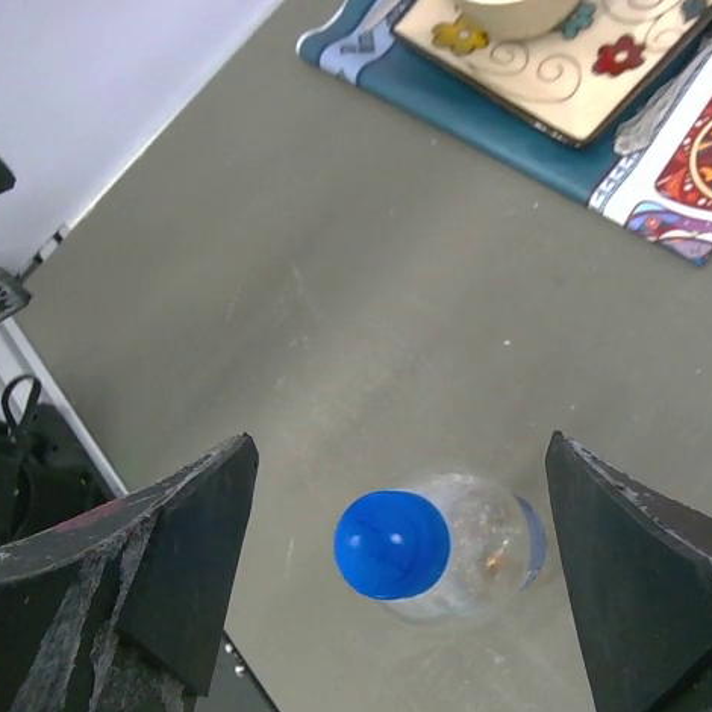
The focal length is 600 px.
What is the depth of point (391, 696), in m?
0.374
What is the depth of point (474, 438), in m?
0.402
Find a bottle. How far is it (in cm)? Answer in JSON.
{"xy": [444, 546], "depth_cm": 16.4}
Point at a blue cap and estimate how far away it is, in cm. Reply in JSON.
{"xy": [391, 544], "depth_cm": 15.9}
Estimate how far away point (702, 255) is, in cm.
37.9
